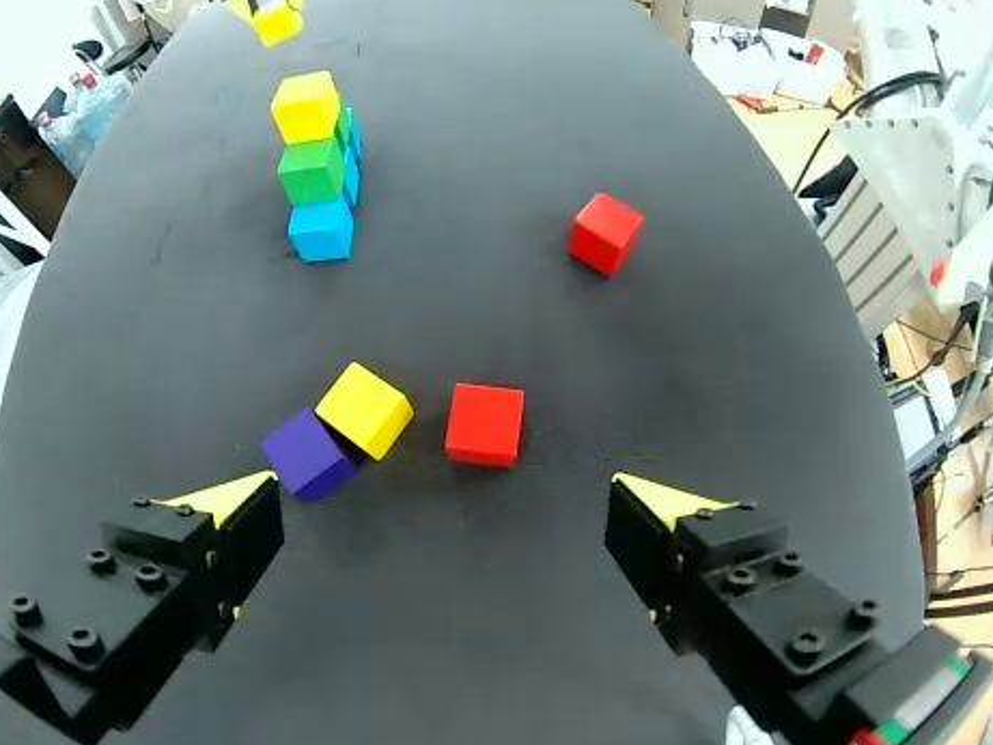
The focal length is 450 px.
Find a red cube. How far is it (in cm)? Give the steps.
Pixel: (487, 414)
Opposite edges: (448, 421), (520, 429)
Size in pixels = √((520 − 448)² + (429 − 421)²) = 72 px
Physical size ≈ 3.1 cm
Distance = focal length × physical size / size in pixels = 450 × 3.1 / 72 = 19.4 cm
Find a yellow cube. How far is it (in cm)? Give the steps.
Pixel: (367, 412)
Opposite edges: (345, 438), (385, 382)
Size in pixels = √((385 − 345)² + (438 − 382)²) = 69 px
Physical size ≈ 3.1 cm
Distance = focal length × physical size / size in pixels = 450 × 3.1 / 69 = 20.2 cm
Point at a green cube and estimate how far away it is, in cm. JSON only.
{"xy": [315, 164], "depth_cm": 23.5}
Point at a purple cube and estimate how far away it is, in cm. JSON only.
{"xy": [304, 455], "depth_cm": 18.8}
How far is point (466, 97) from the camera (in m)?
0.347
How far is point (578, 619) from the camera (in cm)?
16.5
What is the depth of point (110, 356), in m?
0.259
